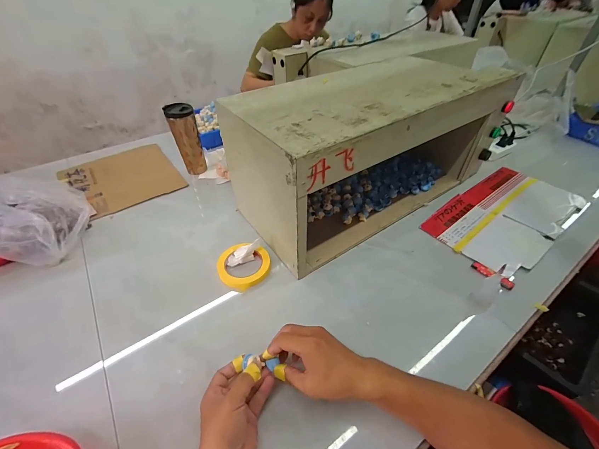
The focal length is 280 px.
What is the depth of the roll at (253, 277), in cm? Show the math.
Edges: (216, 267), (270, 267)
Real size ≈ 11.6 cm
Apparent size = 270 - 216 = 54 px
Distance from the camera = focal length * real size / apparent size = 280 * 11.6 / 54 = 60.1 cm
